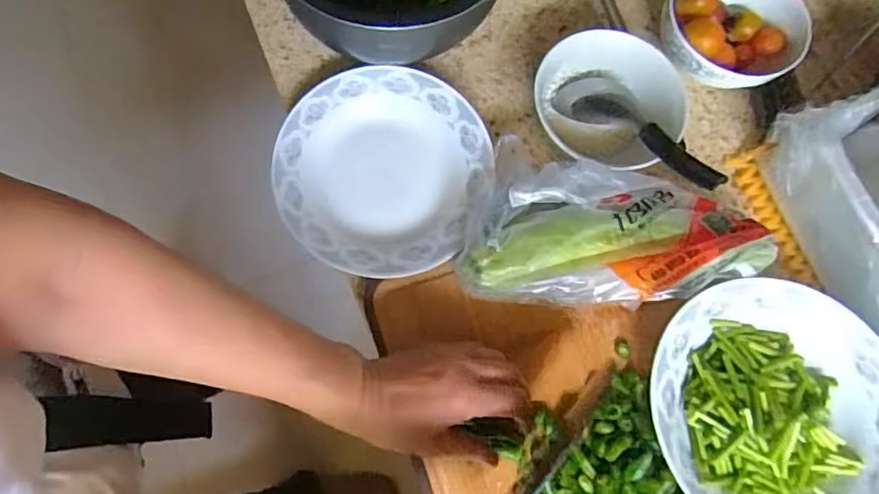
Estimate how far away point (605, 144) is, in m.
0.476
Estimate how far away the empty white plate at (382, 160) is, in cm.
51.8
